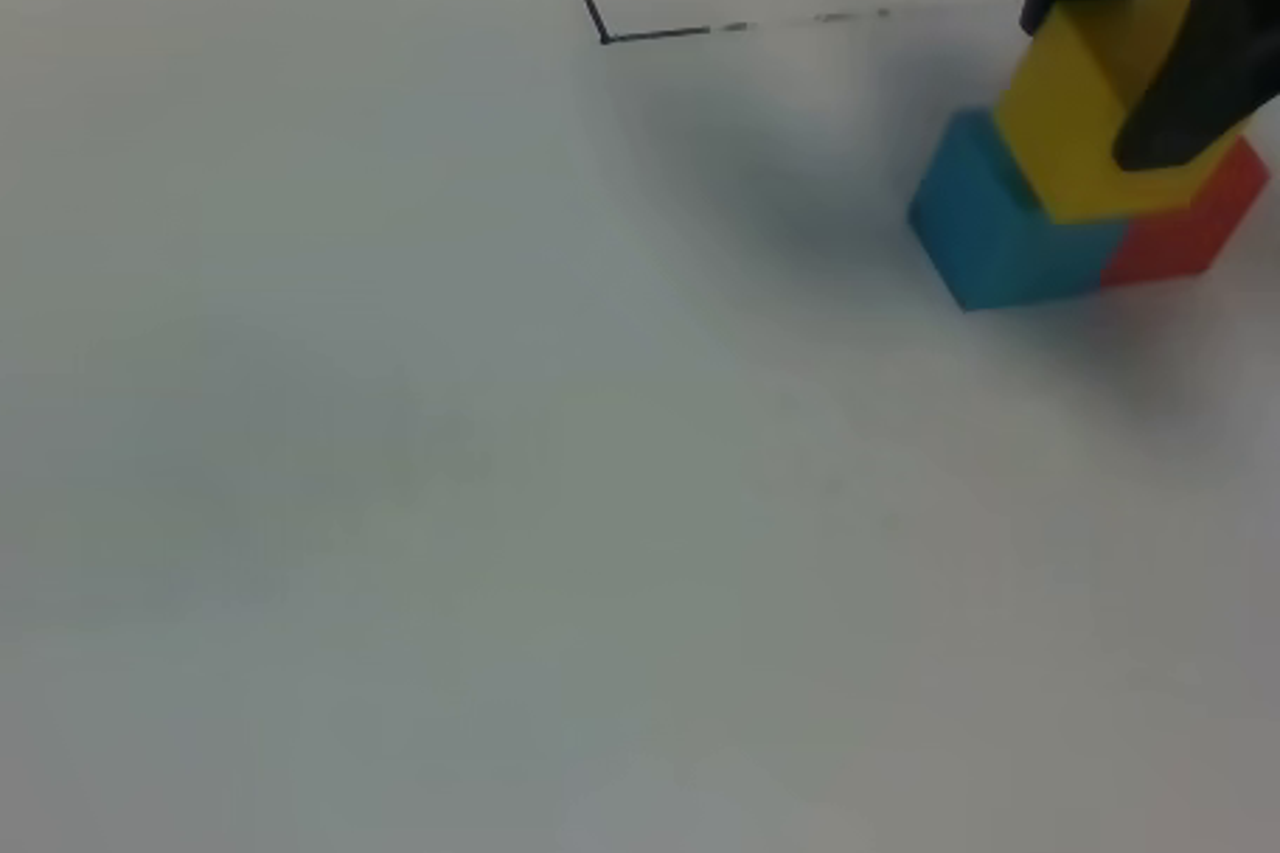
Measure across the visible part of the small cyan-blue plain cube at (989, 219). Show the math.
Physical size ≈ 5.5 cm
Edges: (926, 171), (1084, 293)
Size in the image = √((1084 − 926)² + (293 − 171)²) = 200 px
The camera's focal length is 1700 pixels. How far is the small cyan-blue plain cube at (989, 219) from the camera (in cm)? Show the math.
Distance = focal length × physical size ÷ size in the image = 1700 × 5.5 ÷ 200 = 46.8 cm
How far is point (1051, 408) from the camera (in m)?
0.449
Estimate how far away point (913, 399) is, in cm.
44.6
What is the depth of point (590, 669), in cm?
38.8
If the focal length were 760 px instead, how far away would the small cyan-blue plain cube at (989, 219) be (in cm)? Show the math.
Distance = focal length × physical size ÷ size in the image = 760 × 5.5 ÷ 200 = 20.9 cm
